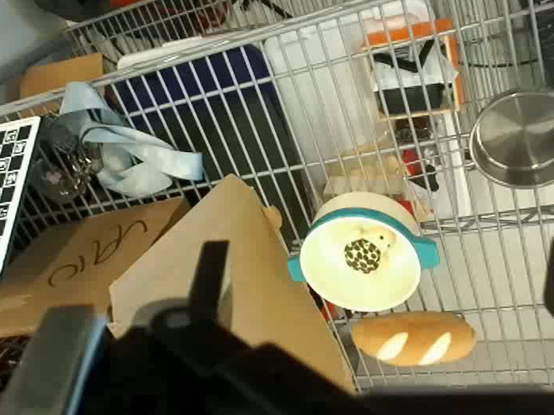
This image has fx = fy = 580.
sensor-to-point x=198, y=291 distance: 13 cm
point x=230, y=20 depth estimate: 124 cm
depth order point x=422, y=46 vs point x=384, y=215 - farther: Point x=422, y=46
farther from lens, point x=143, y=36 or point x=372, y=230: Point x=143, y=36
camera-to-point x=511, y=401 distance: 9 cm
